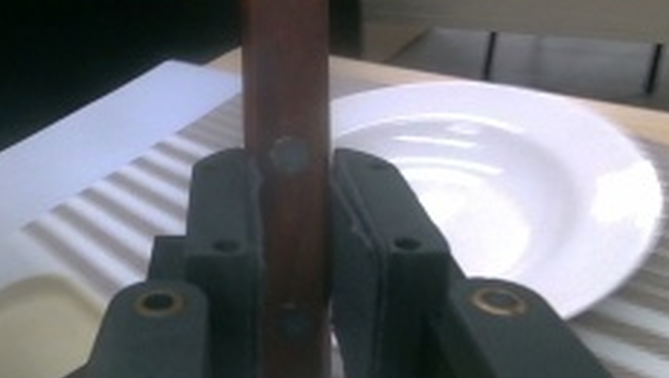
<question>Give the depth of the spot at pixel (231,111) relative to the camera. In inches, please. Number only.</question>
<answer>19</answer>
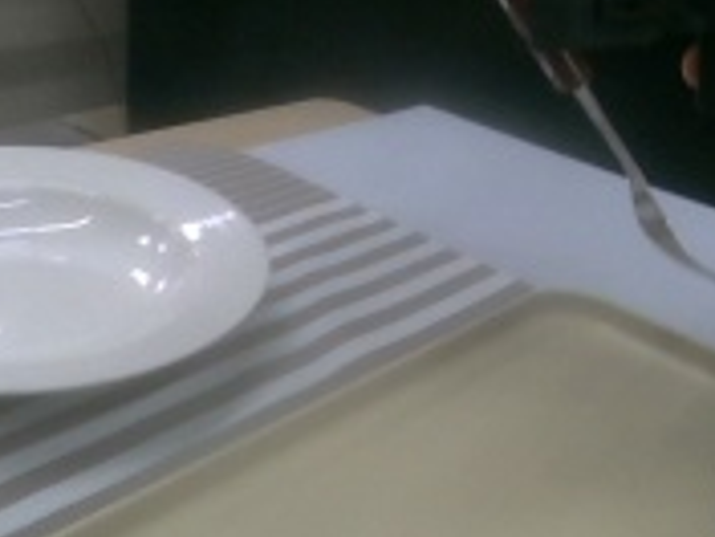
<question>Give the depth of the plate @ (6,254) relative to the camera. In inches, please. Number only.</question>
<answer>16</answer>
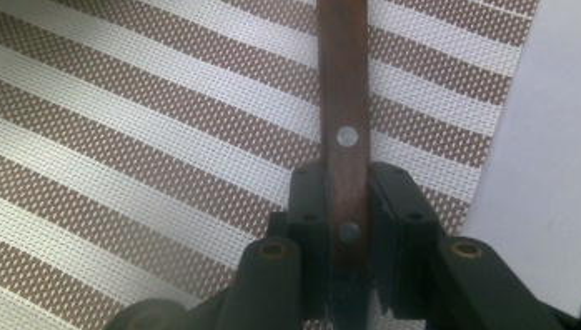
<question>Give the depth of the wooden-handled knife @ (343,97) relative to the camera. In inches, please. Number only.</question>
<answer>4</answer>
